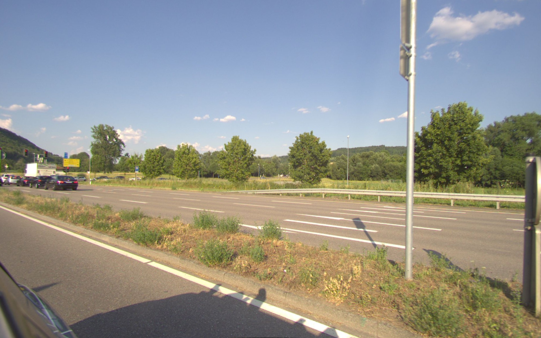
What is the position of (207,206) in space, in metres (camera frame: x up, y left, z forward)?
(-1.90, 3.02, 14.43)

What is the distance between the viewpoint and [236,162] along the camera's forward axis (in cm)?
4647

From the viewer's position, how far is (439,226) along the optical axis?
9.00 m

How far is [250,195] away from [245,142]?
25835 millimetres

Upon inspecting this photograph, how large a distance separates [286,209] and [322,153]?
2525 centimetres

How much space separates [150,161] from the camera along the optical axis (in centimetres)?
6673

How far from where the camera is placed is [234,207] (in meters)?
13.7

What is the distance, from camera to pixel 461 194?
61.3ft

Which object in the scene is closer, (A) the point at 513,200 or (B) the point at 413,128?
(B) the point at 413,128

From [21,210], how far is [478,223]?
1677cm

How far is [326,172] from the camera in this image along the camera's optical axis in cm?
3947

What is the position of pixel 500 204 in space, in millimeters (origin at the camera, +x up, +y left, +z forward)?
(-2043, -13667, 16376)

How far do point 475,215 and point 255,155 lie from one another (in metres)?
37.5

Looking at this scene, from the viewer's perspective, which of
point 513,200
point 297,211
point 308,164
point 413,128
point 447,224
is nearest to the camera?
point 413,128

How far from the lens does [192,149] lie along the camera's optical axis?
58.7m

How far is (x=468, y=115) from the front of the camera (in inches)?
1025

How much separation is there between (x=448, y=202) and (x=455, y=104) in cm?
1372

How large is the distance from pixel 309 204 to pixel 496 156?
74.7ft

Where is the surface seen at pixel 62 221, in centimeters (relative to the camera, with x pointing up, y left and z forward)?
(-149, 588, 810)

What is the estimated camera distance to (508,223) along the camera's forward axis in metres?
9.88

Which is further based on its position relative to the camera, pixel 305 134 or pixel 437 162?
pixel 305 134

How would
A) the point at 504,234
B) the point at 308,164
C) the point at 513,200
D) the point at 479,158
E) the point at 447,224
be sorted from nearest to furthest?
the point at 504,234, the point at 447,224, the point at 513,200, the point at 479,158, the point at 308,164
